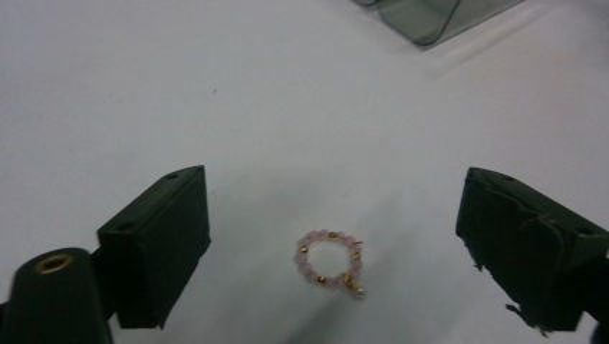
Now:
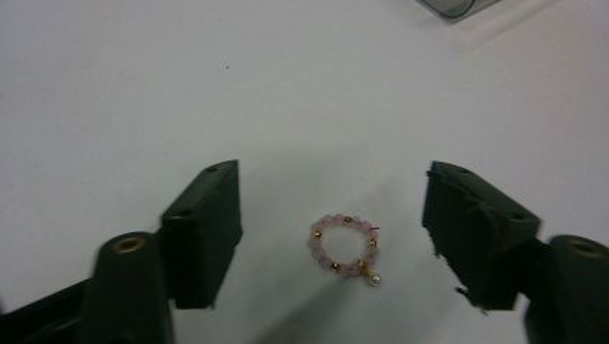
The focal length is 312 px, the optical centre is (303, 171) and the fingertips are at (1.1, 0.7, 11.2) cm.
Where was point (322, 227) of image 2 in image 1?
[308, 243]
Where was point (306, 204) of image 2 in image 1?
[292, 221]
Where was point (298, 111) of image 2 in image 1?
[281, 132]
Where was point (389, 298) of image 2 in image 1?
[377, 311]
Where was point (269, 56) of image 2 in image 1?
[254, 80]
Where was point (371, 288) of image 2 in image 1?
[356, 301]
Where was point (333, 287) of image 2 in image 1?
[320, 300]
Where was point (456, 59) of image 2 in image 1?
[431, 83]
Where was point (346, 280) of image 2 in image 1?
[333, 293]
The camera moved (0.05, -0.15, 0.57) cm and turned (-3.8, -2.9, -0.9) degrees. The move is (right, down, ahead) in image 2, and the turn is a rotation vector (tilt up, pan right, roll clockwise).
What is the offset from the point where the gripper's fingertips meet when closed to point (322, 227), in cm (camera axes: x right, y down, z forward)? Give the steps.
Match in image 1: (308, 243)
Lens distortion: small
Corrected for the turn = (308, 243) rotated by (3.8, 2.9, 0.9) degrees = (323, 222)
Parallax in y = 222 - 227 = -5 px, too small to triangulate
Depth by eye: about 13.0 cm
Right of the camera = (x - centre x) * depth / focal length = (322 - 303) * 13.0 / 312 = 0.8 cm
Down from the camera = (y - centre y) * depth / focal length = (227 - 171) * 13.0 / 312 = 2.3 cm
Offset = (right, down, depth) - fingertips = (0.8, 2.3, 13.0) - (1.1, 0.7, 11.2) = (-0.3, 1.6, 1.8) cm
Between the fingers? no
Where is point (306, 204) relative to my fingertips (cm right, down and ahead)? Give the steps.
Match in image 1: (292, 221)
Lens distortion: small
Corrected for the turn = (292, 221) rotated by (3.8, 2.9, 0.9) degrees = (307, 200)
Parallax in y = 200 - 204 = -4 px, too small to triangulate
Depth by eye: about 13.4 cm
Right of the camera = (x - centre x) * depth / focal length = (306 - 303) * 13.4 / 312 = 0.1 cm
Down from the camera = (y - centre y) * depth / focal length = (204 - 171) * 13.4 / 312 = 1.4 cm
Offset = (right, down, depth) - fingertips = (0.1, 1.4, 13.4) - (1.1, 0.7, 11.2) = (-1.0, 0.7, 2.2) cm
Between the fingers? no
